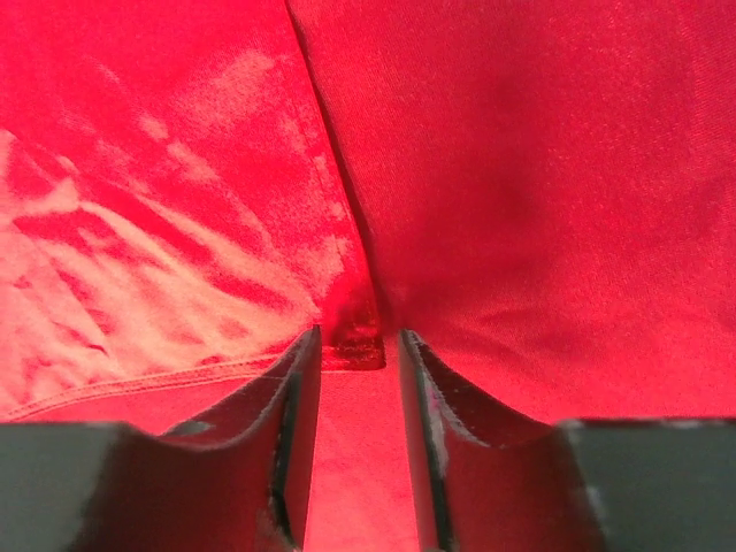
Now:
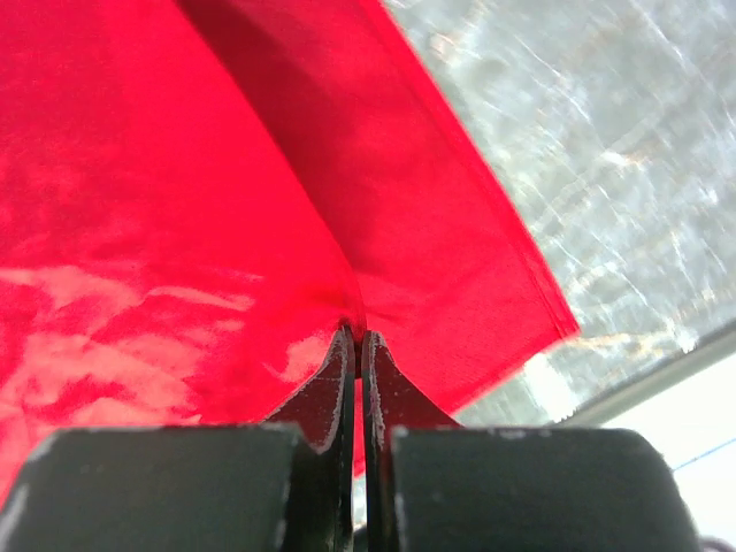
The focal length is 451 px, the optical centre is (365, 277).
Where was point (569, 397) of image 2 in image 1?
out of view
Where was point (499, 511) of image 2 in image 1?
on the gripper
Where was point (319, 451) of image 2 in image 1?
on the gripper
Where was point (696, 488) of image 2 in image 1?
out of view
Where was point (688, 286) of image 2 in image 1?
out of view
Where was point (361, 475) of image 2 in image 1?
moved
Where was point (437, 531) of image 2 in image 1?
on the gripper
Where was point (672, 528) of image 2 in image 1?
on the gripper
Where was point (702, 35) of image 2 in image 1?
out of view
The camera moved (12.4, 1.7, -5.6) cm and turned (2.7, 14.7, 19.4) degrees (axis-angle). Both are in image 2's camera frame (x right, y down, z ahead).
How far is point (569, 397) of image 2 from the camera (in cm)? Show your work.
Match in image 1: out of view, so can't triangulate
Estimated depth ≈ 25.4 cm
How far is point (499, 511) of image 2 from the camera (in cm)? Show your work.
Match in image 1: it moves with the camera, so can't triangulate
Estimated depth ≈ 3.0 cm
